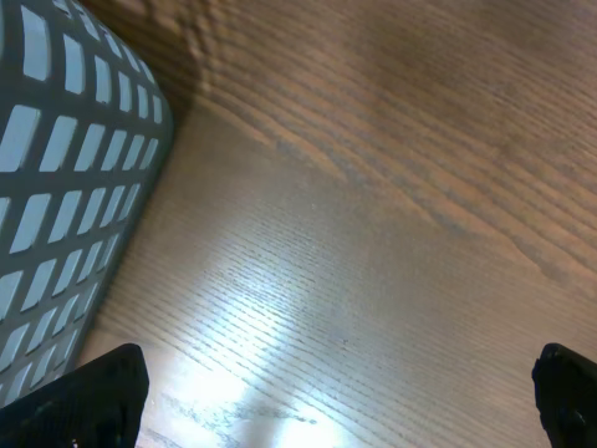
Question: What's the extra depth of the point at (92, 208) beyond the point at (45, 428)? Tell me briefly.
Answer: The point at (92, 208) sits 14.9 centimetres further back.

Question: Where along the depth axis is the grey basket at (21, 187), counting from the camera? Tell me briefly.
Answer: Depth: 16.2 centimetres.

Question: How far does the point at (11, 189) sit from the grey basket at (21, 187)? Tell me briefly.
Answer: About 0.5 centimetres.

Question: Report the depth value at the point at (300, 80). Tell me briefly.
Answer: Around 29.7 centimetres.

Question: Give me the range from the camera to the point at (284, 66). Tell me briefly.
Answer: Roughly 29.8 centimetres from the viewpoint.

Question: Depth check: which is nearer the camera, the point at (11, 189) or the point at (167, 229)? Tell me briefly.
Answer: That's the point at (11, 189).

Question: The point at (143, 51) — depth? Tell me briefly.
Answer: The point at (143, 51) sits about 31.0 centimetres away.

